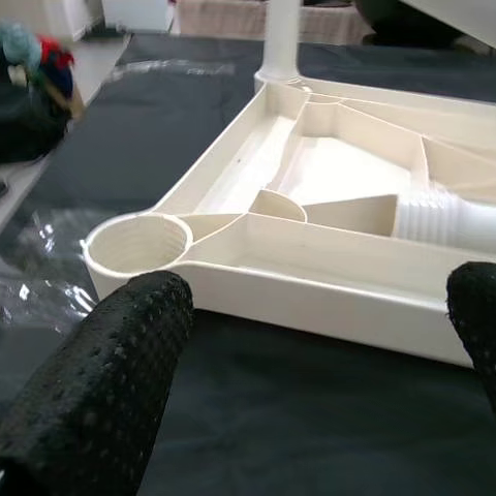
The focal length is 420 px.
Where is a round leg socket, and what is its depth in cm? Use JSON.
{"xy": [138, 243], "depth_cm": 21.0}
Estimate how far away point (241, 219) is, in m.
0.203
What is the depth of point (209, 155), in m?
0.281
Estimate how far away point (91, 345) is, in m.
0.066
